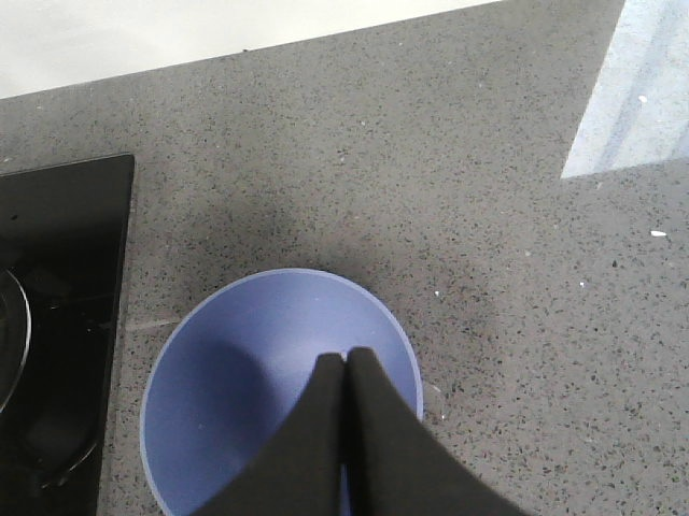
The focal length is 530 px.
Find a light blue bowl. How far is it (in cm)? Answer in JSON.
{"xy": [233, 368], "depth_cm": 33.7}
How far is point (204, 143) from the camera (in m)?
0.468
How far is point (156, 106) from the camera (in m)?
0.497
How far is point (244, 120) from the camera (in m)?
0.474
